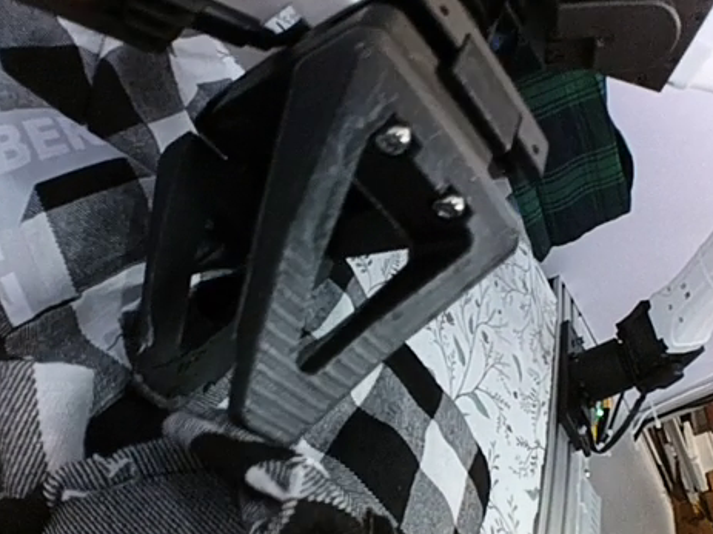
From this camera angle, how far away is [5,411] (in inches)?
3.21

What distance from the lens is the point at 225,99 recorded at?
5.60 inches

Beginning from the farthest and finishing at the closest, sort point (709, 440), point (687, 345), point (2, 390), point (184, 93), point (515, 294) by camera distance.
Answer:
point (709, 440) > point (515, 294) > point (687, 345) > point (184, 93) > point (2, 390)

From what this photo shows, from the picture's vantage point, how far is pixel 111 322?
0.142 meters

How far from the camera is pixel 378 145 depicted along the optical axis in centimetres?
10.6

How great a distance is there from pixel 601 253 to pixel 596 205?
321 millimetres

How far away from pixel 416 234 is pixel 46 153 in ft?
0.381

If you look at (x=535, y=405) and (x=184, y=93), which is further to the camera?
(x=535, y=405)

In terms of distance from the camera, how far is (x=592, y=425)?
51.1 centimetres

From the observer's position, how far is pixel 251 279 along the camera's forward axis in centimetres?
9.6

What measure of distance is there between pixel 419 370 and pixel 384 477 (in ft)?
0.290

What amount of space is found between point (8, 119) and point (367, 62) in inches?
4.59

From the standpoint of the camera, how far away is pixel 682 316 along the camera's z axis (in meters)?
0.430

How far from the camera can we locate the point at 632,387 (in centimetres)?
50.4

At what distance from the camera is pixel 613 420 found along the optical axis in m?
0.589

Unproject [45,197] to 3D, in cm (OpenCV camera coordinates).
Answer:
(-9.4, -2.1, 13.9)

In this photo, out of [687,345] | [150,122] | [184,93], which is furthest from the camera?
[687,345]

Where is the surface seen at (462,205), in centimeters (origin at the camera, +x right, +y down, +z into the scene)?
(2.4, -1.4, 11.6)

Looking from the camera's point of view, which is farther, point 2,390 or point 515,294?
point 515,294

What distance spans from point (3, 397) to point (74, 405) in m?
0.015

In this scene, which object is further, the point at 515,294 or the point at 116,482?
the point at 515,294

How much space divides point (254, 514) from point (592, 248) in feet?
2.409

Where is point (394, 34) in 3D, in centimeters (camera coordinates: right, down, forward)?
(0.8, -4.8, 10.1)
